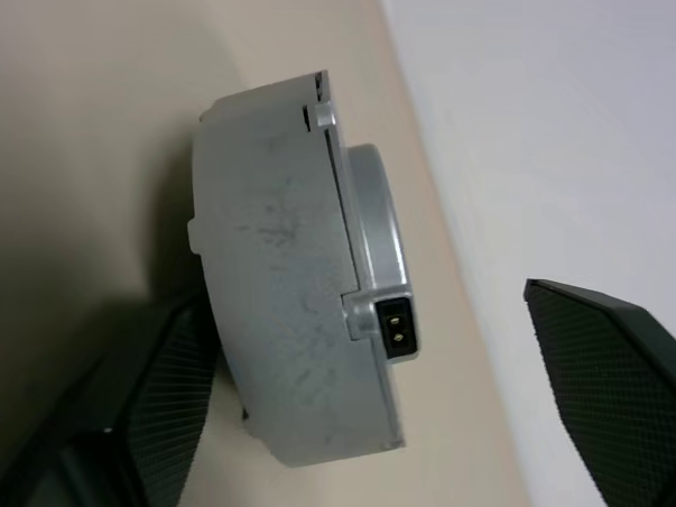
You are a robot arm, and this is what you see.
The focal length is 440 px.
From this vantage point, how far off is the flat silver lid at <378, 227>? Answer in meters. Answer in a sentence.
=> From the viewpoint of this photo, the flat silver lid at <378, 227> is 0.079 m away.
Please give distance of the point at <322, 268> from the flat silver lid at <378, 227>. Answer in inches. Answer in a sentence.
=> Measured point to point, the point at <322, 268> and the flat silver lid at <378, 227> are 0.5 in apart.
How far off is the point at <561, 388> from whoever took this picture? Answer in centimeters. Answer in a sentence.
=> The distance between the lens and the point at <561, 388> is 8.7 cm.
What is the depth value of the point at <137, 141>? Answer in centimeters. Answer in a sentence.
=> From the viewpoint of this photo, the point at <137, 141> is 10.2 cm away.
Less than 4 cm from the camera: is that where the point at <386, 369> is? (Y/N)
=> N.
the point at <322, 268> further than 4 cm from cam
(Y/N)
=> Y.
